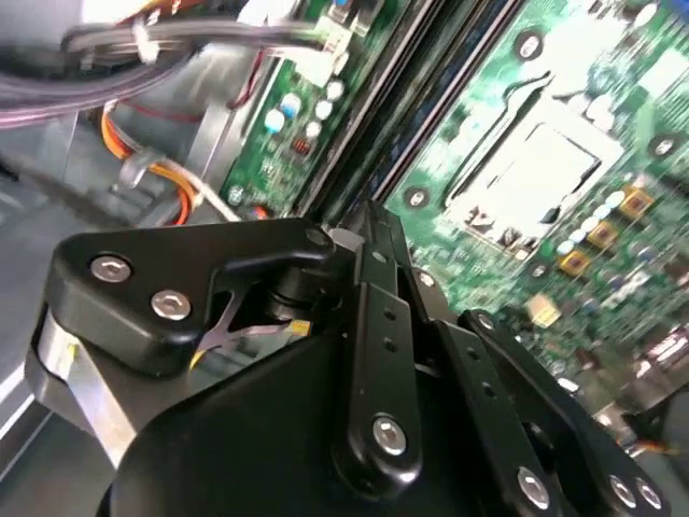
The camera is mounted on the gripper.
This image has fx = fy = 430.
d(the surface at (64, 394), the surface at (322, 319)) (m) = 0.060
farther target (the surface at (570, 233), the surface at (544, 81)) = surface at (570, 233)
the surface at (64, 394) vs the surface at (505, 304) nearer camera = surface at (64, 394)
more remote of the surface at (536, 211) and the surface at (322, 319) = surface at (536, 211)
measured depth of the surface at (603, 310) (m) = 0.227
